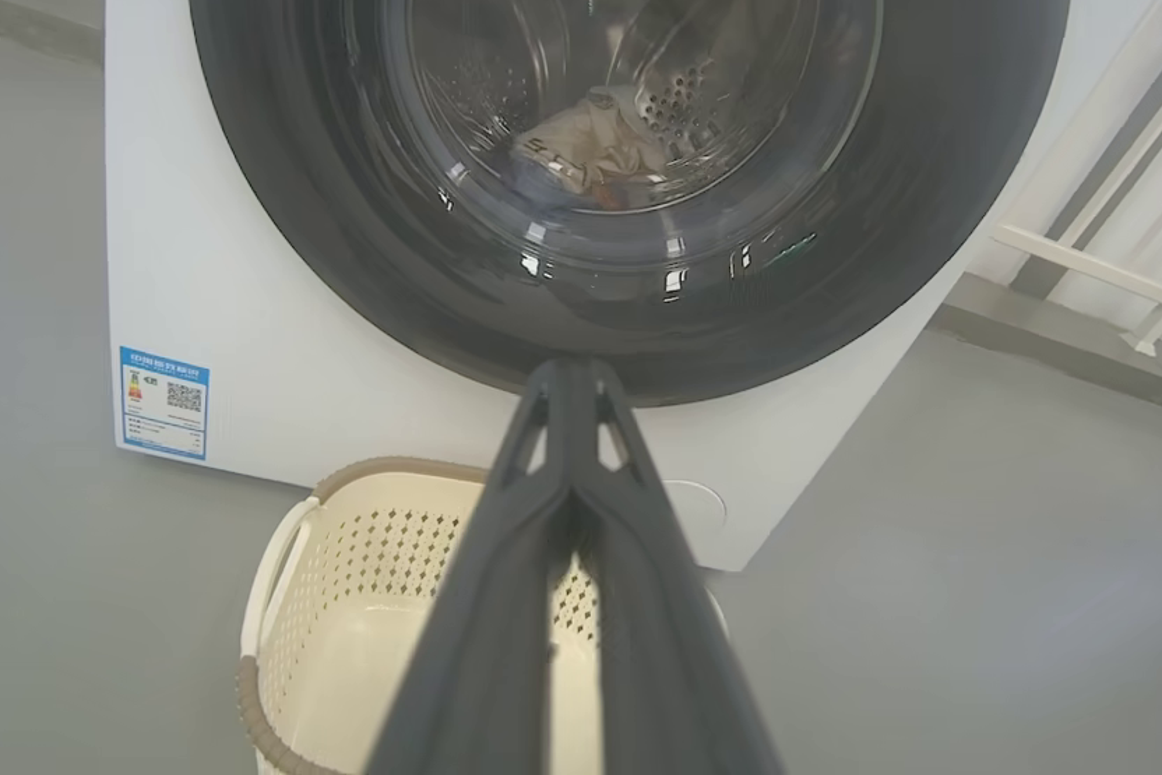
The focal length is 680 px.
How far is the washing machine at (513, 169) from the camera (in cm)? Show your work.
Real span ≈ 58.1 cm
Edges: (106, 169), (1021, 169)
Span in the image = 1021 − 106 = 915 px
Distance from the camera = focal length × real span / span in the image = 680 × 58.1 / 915 = 43.2 cm
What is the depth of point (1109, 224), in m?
1.597
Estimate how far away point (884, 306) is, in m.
0.459
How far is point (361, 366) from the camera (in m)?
0.528
